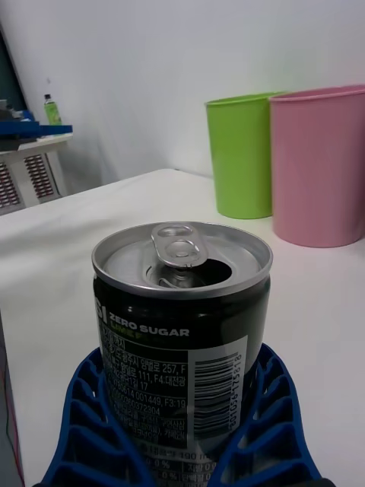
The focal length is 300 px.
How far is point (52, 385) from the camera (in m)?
0.31
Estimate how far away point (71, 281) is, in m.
0.49
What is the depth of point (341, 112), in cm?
37.2
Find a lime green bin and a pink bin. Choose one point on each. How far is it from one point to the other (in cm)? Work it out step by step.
Lime green bin: pixel (239, 135), depth ≈ 52.7 cm
Pink bin: pixel (318, 151), depth ≈ 40.4 cm
Difference in the image plane ≈ 10.6 cm
Depth difference = 52.7 - 40.4 = 12.3 cm
Total distance = √(difference in the image plane² + depth difference²) = √(10.6² + 12.3²) = 16.2 cm
